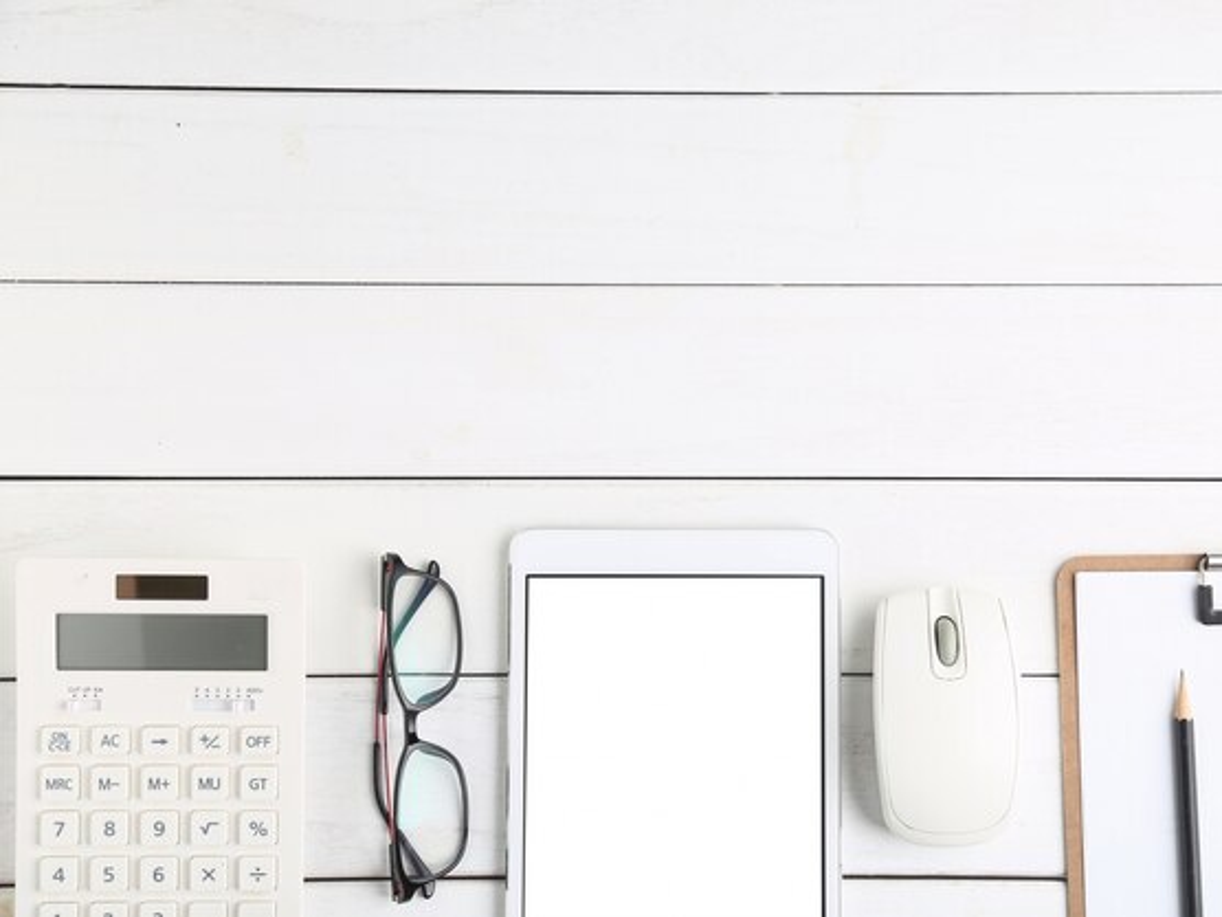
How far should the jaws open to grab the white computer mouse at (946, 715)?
Something like 2.2 inches.

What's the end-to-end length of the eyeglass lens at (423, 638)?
That's around 2.2 inches.

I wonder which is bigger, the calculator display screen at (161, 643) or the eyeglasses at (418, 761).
The eyeglasses, I'd say.

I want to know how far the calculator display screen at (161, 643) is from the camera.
The depth is 28.8 inches.

